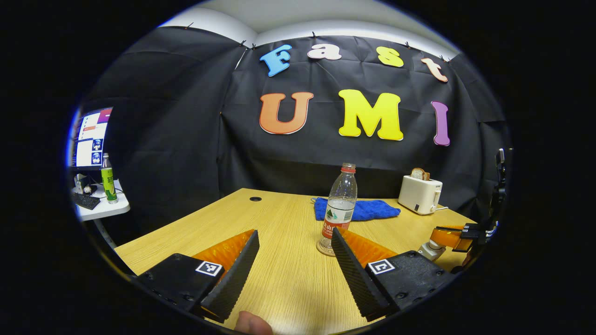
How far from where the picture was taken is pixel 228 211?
0.40 m

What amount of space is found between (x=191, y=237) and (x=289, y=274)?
22.8 centimetres

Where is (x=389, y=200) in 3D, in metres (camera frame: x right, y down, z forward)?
(0.413, 0.160, 0.558)

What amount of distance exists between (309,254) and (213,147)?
0.67 meters

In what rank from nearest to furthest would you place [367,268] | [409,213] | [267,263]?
[367,268] < [267,263] < [409,213]

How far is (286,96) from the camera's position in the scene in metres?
0.67

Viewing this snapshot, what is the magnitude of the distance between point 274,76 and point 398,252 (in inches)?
40.38

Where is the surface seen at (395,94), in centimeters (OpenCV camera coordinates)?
(49.5, -43.1, 53.0)

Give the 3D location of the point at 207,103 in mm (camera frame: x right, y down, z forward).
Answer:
(-458, -382, 576)

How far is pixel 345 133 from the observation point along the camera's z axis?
60.3 centimetres

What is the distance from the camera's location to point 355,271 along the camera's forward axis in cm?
6.9

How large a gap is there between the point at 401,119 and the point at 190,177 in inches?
40.52

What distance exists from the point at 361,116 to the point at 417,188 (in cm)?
42.6

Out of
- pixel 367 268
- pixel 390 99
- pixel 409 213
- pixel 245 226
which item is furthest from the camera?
pixel 390 99

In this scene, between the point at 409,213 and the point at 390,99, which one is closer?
the point at 409,213

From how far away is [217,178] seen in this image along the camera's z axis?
0.67 meters

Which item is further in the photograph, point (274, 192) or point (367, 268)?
point (274, 192)

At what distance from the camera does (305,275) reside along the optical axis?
0.594 feet

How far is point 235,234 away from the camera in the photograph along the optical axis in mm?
286

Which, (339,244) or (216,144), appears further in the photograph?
(216,144)

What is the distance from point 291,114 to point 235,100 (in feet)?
1.11

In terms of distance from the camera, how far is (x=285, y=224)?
1.196ft

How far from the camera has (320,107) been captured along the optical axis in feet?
2.08
